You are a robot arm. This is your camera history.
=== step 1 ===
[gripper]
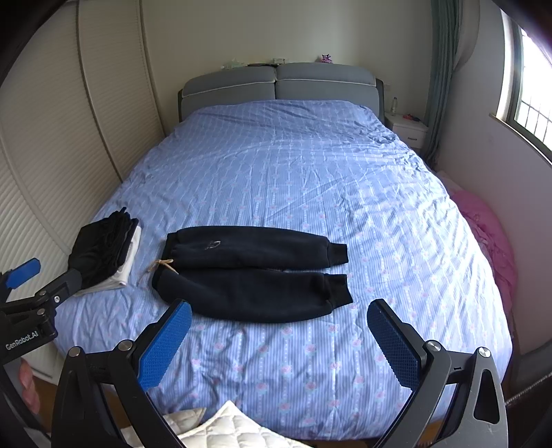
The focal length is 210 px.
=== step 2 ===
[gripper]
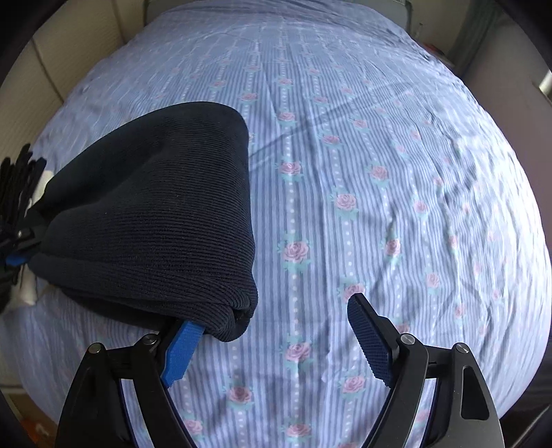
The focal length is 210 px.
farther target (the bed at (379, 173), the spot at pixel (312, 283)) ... the bed at (379, 173)
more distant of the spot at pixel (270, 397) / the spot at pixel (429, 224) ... the spot at pixel (429, 224)
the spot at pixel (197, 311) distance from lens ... 0.09 m
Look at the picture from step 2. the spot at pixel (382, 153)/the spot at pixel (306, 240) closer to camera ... the spot at pixel (306, 240)
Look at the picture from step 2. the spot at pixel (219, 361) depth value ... 0.16 m
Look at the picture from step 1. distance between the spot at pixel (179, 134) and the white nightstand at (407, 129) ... 2.05 m
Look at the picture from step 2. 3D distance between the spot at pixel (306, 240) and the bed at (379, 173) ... 0.13 m
